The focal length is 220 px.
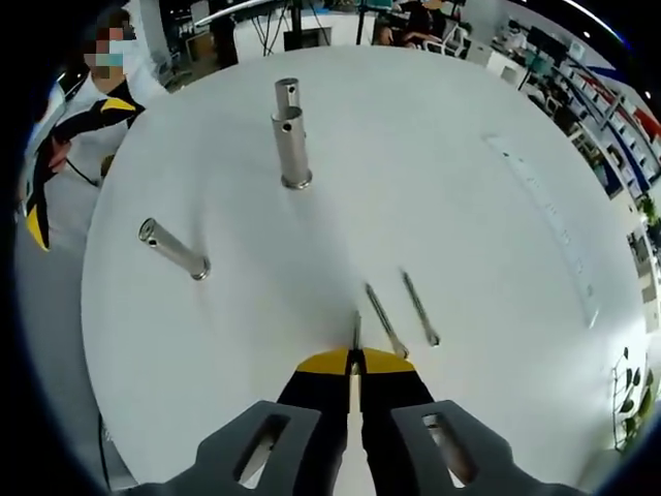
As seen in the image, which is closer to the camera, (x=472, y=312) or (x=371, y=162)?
(x=472, y=312)

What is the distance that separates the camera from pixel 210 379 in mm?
105

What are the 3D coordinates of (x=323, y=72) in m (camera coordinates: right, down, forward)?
(-0.033, -0.295, 0.270)

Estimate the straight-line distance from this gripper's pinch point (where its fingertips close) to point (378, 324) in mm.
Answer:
24

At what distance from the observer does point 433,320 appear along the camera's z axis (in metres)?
0.130

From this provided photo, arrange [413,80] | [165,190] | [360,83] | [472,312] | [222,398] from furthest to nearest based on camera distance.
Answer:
[413,80]
[360,83]
[165,190]
[472,312]
[222,398]

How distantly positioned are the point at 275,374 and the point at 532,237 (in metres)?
0.256

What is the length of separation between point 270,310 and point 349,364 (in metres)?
0.063

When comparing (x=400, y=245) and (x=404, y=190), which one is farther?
(x=404, y=190)

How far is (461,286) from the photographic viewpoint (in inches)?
5.50

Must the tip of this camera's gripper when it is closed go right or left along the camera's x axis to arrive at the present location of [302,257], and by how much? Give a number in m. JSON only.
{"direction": "left", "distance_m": 0.032}

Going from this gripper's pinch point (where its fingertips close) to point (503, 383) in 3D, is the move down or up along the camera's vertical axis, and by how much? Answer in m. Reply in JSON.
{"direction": "down", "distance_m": 0.038}

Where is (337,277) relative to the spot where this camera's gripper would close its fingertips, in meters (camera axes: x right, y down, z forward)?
(-0.008, -0.046, 0.013)

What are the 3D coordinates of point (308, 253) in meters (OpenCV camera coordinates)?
(-0.024, 0.001, 0.144)

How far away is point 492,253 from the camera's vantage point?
0.152 metres

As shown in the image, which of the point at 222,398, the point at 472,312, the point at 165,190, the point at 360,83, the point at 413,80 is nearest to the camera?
the point at 222,398

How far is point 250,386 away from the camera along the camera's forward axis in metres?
0.107

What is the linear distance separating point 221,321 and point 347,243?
0.101 meters

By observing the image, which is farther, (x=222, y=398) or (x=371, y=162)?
(x=371, y=162)

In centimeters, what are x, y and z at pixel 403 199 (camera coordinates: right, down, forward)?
(4.7, -4.1, 16.6)

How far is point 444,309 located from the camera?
13.3 cm

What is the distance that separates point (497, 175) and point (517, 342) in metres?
0.177

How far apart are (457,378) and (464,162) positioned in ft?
0.664

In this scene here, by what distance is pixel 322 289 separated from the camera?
0.443ft

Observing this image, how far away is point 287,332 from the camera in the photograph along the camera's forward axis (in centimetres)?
12.3

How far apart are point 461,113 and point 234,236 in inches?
13.21

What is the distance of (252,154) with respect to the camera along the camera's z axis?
0.592ft
